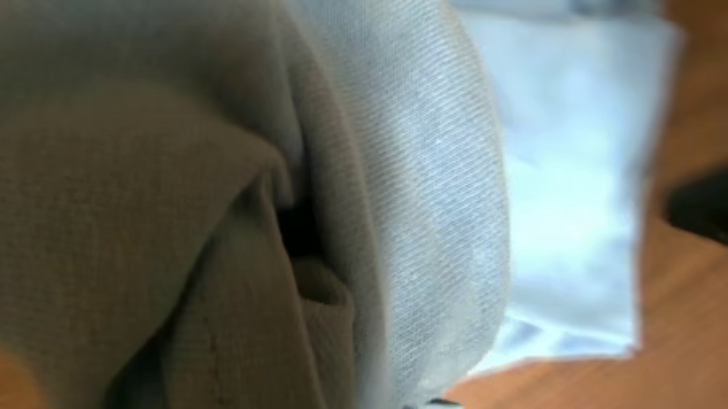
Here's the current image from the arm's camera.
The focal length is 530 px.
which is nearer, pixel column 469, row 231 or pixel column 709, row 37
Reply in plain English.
Comparing pixel column 469, row 231 with pixel column 709, row 37, the nearer to the camera is pixel column 469, row 231.
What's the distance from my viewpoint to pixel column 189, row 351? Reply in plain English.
Pixel column 189, row 351 appears at a camera distance of 2.6 inches.
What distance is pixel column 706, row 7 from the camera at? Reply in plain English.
Measured from the camera, pixel column 706, row 7 is 10.1 inches away.
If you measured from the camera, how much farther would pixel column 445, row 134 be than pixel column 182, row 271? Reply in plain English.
Pixel column 445, row 134 is farther from the camera than pixel column 182, row 271 by 1.2 inches.
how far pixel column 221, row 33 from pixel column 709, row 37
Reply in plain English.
The estimated distance from pixel column 709, row 37 to pixel column 221, row 33 is 10.2 inches.
